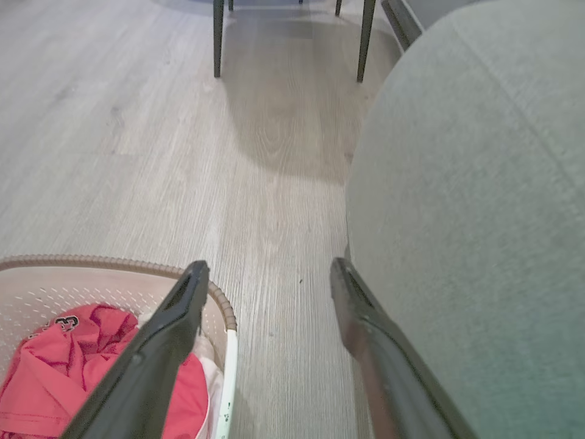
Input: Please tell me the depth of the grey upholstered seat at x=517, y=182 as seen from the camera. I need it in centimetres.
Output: 16.2cm
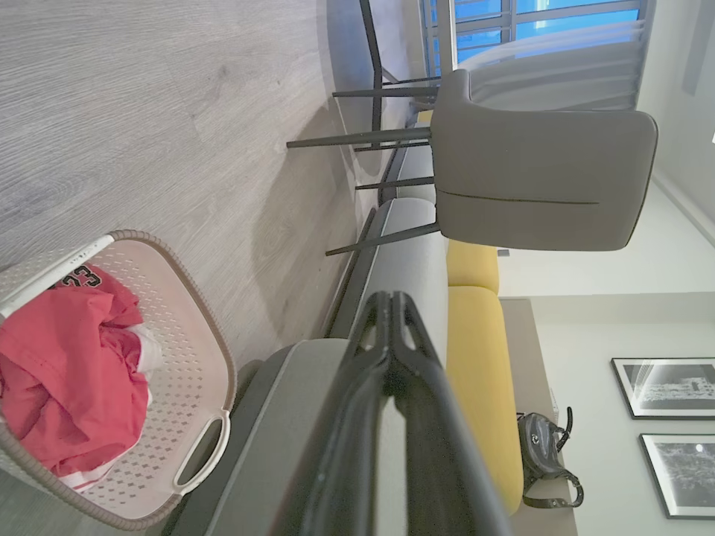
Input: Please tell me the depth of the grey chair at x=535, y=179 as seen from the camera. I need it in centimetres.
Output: 87.9cm
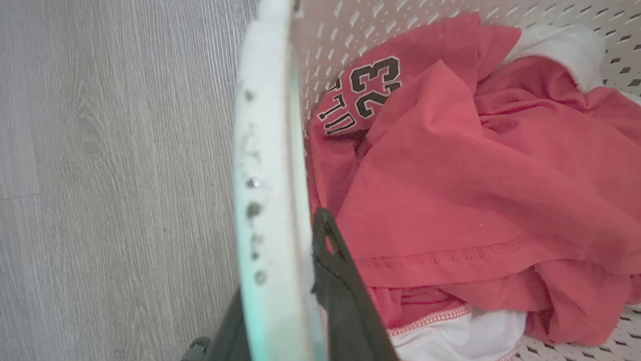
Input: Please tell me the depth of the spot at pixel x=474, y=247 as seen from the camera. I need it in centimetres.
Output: 14.3cm
